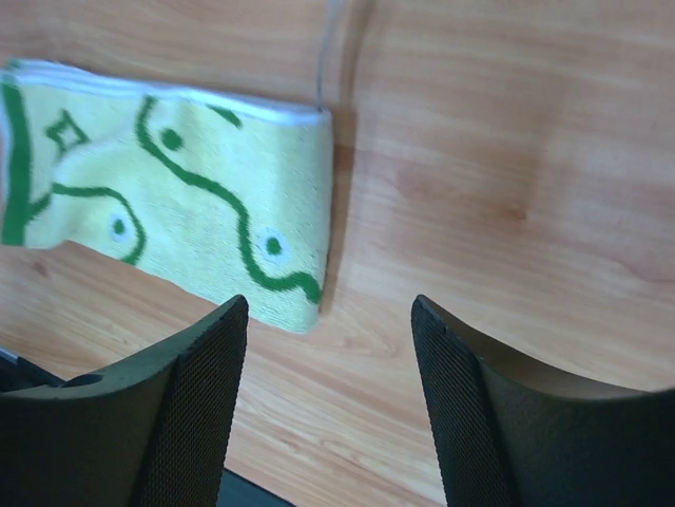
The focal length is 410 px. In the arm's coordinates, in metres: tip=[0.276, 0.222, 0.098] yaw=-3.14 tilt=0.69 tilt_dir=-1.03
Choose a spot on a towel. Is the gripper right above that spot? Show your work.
Towel: pixel (200, 187)
Spot straight below the gripper: (388, 252)
Gap right in the image ≈ -0.103 m
Gap up in the image ≈ 0.032 m
Image right, in the arm's axes = (cos(yaw), sin(yaw)) = (cos(-3.14), sin(-3.14)) = (-1.000, -0.002)
Image up, in the arm's axes = (-sin(yaw), cos(yaw)) = (0.002, -1.000)
Move = gap right · image right + gap up · image up = -0.103 · (-1.000, -0.002) + 0.032 · (0.002, -1.000) = (0.103, -0.032) m
Target = tip + move = (0.276, 0.222) + (0.103, -0.032) = (0.379, 0.190) m
Length of the move = √(0.103² + (-0.032)²) = 0.108 m
Lined up (within 0.02 m)? 0.108 ≥ 0.02, so no
